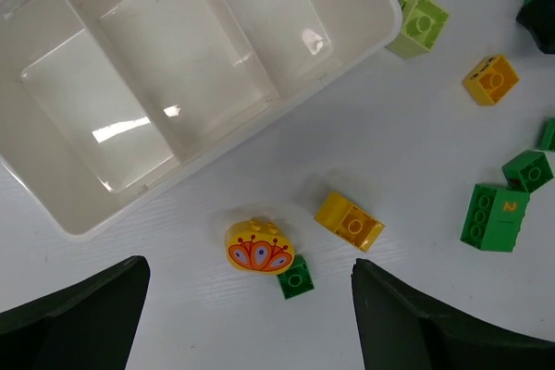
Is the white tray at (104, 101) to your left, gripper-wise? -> yes
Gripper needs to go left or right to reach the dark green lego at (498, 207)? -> right
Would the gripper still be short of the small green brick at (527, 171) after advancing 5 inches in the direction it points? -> yes
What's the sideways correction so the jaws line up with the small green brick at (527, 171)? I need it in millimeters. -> right by 274 millimeters
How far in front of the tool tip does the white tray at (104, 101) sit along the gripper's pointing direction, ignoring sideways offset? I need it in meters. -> 0.190 meters
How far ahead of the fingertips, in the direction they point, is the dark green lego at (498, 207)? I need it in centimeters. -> 15.8 centimeters
